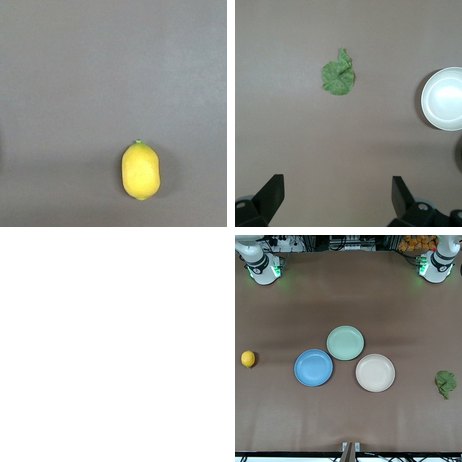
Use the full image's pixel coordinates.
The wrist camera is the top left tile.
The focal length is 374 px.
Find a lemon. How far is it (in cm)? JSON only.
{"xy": [140, 170], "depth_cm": 54.2}
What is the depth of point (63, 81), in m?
0.600
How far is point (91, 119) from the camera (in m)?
0.605
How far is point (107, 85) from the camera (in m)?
0.599
